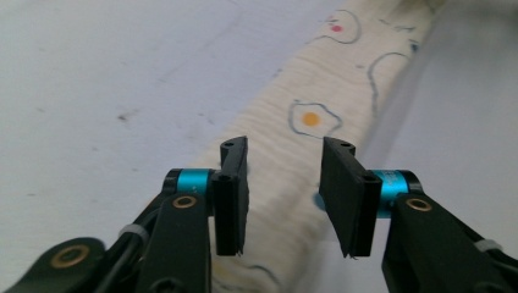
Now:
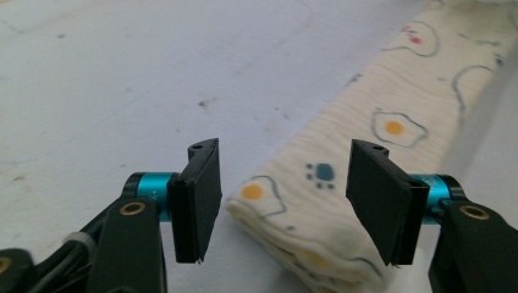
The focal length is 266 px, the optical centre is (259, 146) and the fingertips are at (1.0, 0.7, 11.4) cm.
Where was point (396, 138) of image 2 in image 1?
[312, 130]
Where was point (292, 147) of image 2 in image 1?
[211, 151]
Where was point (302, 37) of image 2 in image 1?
[229, 36]
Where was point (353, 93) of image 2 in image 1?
[272, 88]
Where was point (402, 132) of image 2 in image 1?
[318, 123]
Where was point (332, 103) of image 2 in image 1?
[251, 100]
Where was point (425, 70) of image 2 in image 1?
[345, 57]
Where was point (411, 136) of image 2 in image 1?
[326, 126]
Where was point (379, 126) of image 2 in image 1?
[296, 118]
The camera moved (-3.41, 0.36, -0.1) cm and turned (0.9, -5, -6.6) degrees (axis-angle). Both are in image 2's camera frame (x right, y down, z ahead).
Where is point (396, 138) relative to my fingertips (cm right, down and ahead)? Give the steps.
Same point in image 1: (312, 130)
Lens distortion: small
With the camera's turn undone = (312, 130) rotated by (-0.9, 5, 6.6) degrees = (338, 142)
Disparity in x = 338 − 396 = -58 px
Pixels from centre = 338 − 259 = 79 px
Depth = (focal length × move right − pixels from centre × move ahead) ÷ disparity = (266 × (-3.41) − 79 × (-0.1)) ÷ (-58) = (-907.06 − (-7.9)) ÷ (-58) = -899.16 ÷ (-58) = 15.5 cm
Right of the camera = (x − centre x) × depth ÷ focal length = (396 − 259) × 15.5 ÷ 266 = 8.0 cm
Down from the camera = (y − centre y) × depth ÷ focal length = (138 − 146) × 15.5 ÷ 266 = -0.5 cm
Offset = (right, down, depth) − fingertips = (8.0, -0.5, 15.5) − (1.0, 0.7, 11.4) = (7.0, -1.2, 4.1) cm
Between the fingers? no
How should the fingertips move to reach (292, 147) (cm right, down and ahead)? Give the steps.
Same point in image 1: (211, 151)
Lens distortion: small
With the camera's turn undone = (211, 151) rotated by (-0.9, 5, 6.6) degrees = (234, 151)
Disparity in x = 234 − 292 = -58 px
Pixels from centre = 234 − 259 = -25 px
Depth = (focal length × move right − pixels from centre × move ahead) ÷ disparity = (266 × (-3.41) − (-25) × (-0.1)) ÷ (-58) = (-907.06 − 2.5) ÷ (-58) = -909.56 ÷ (-58) = 15.7 cm
Right of the camera = (x − centre x) × depth ÷ focal length = (292 − 259) × 15.7 ÷ 266 = 1.9 cm
Down from the camera = (y − centre y) × depth ÷ focal length = (147 − 146) × 15.7 ÷ 266 = 0.1 cm
Offset = (right, down, depth) − fingertips = (1.9, 0.1, 15.7) − (1.0, 0.7, 11.4) = (0.9, -0.6, 4.3) cm
Between the fingers? no
